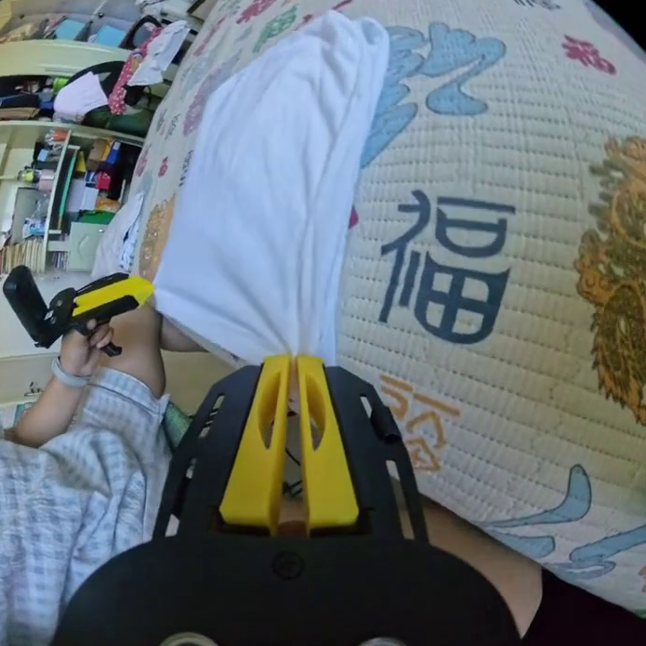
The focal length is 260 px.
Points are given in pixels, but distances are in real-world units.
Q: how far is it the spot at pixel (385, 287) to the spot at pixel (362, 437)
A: 0.077 meters
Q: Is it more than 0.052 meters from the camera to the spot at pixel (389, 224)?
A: Yes
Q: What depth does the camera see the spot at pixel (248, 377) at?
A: 0.098 meters
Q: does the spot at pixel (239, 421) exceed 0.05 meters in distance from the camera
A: Yes
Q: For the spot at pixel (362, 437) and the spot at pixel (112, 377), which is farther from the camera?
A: The spot at pixel (112, 377)
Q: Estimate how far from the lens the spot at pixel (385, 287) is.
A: 0.128 meters
